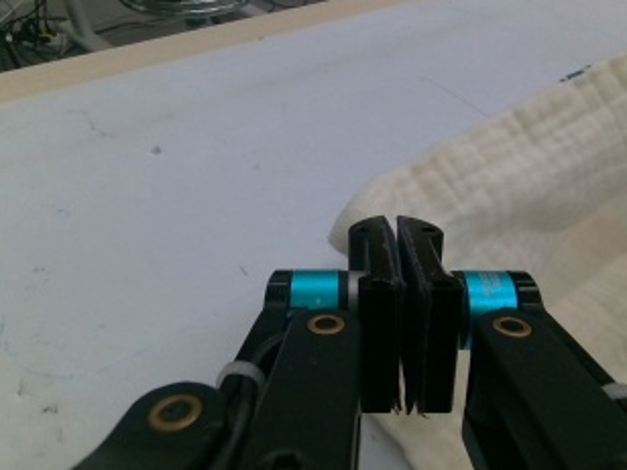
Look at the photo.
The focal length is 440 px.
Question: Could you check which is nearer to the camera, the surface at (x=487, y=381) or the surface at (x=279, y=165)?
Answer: The surface at (x=487, y=381).

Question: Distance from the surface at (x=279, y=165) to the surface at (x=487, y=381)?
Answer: Around 0.199 m.

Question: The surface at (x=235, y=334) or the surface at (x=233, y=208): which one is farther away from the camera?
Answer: The surface at (x=233, y=208).

